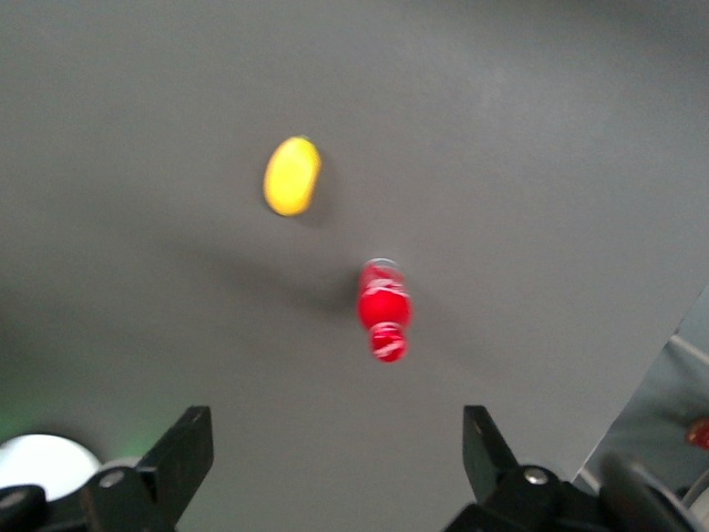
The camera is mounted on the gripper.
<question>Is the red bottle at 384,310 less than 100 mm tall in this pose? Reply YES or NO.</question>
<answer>NO</answer>
